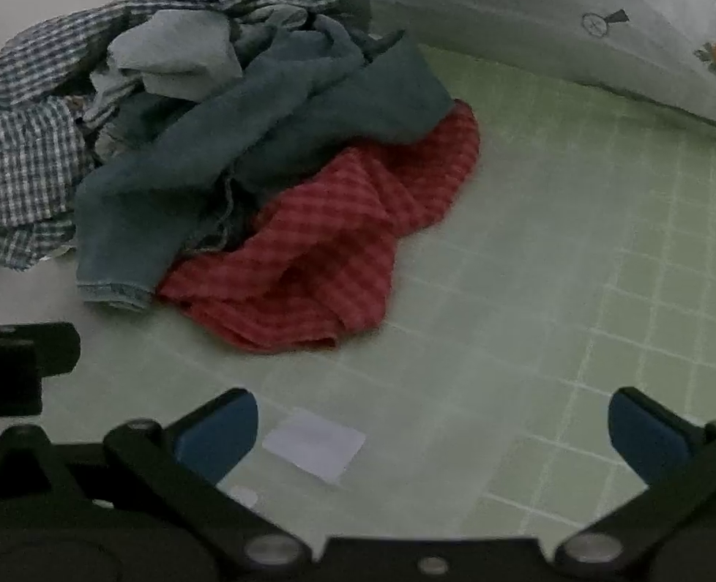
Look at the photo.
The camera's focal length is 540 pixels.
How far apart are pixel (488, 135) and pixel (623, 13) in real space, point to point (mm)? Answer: 186 mm
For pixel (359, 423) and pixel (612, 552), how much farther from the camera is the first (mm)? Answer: 280 mm
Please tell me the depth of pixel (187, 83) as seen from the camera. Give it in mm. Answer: 422 mm
